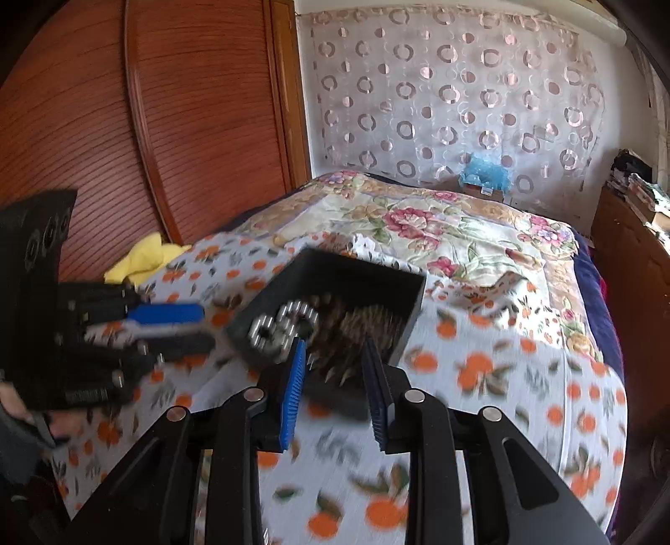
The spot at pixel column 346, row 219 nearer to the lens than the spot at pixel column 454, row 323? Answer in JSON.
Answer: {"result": false}
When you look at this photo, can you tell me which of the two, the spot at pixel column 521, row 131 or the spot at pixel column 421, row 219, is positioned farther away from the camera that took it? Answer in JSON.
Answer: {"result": "spot at pixel column 521, row 131"}
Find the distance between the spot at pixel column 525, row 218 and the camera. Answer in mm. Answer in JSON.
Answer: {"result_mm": 945}
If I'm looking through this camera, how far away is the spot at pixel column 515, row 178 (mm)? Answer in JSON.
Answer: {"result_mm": 1398}
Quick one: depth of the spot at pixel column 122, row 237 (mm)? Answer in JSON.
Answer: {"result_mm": 661}
